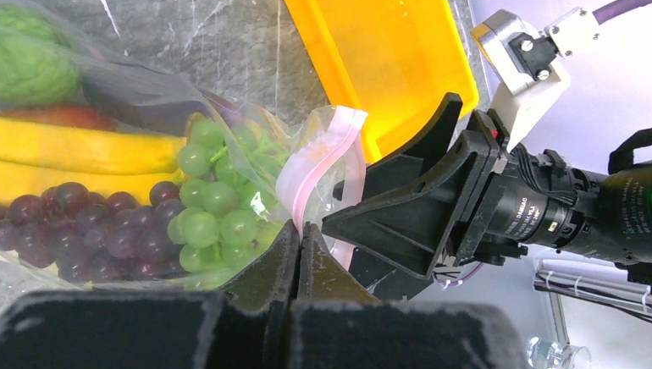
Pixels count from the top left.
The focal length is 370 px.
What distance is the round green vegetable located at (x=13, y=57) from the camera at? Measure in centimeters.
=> 28.7 cm, roughly.
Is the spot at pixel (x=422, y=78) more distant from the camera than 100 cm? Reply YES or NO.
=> NO
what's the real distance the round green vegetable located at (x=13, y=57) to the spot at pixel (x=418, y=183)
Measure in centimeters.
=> It's about 33.1 cm.
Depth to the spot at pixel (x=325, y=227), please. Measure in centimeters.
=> Somewhere near 25.4 cm.
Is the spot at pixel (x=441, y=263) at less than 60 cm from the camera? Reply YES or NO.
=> YES
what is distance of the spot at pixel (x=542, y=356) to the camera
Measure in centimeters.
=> Roughly 77.5 cm from the viewpoint.
